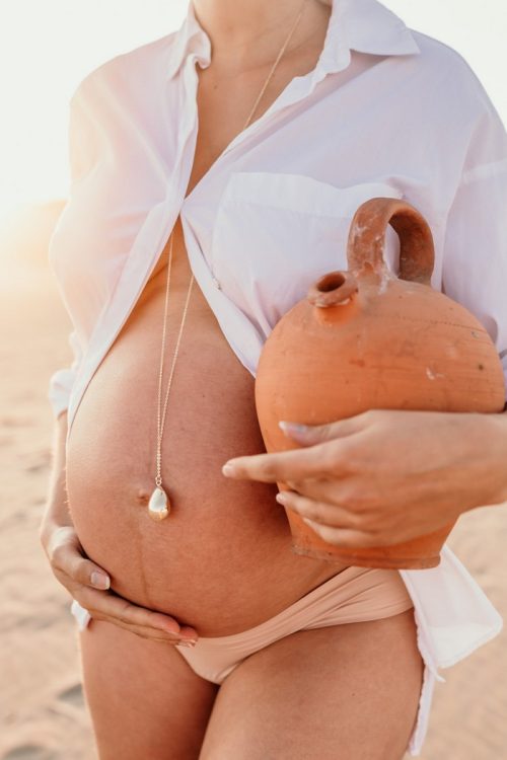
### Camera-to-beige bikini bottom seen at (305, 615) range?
45.1 in

